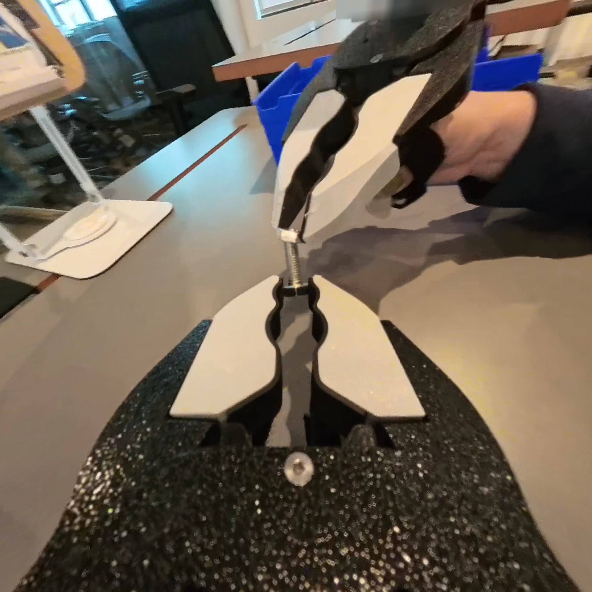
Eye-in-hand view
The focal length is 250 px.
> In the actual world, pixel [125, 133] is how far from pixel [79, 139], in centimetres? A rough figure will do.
70 centimetres
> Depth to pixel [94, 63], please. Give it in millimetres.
2429 millimetres
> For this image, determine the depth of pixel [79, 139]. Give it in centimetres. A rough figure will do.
221 centimetres
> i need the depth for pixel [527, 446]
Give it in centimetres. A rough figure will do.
13 centimetres
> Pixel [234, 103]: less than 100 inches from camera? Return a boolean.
true
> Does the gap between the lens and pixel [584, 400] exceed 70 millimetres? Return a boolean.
true
